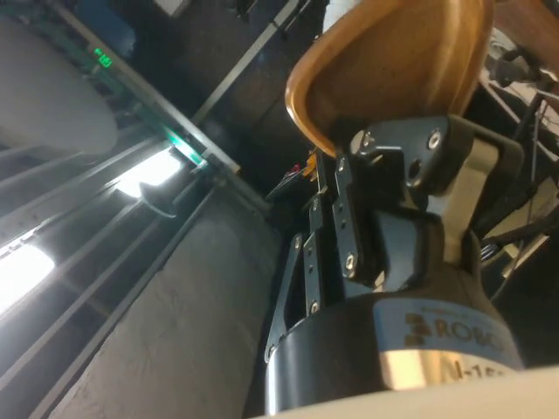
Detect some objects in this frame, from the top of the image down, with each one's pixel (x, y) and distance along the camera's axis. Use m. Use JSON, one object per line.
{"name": "green digital clock", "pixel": [103, 58], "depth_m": 3.897}
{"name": "fluorescent ceiling light", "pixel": [157, 168], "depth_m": 3.759}
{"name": "fluorescent ceiling light", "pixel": [22, 270], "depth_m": 2.259}

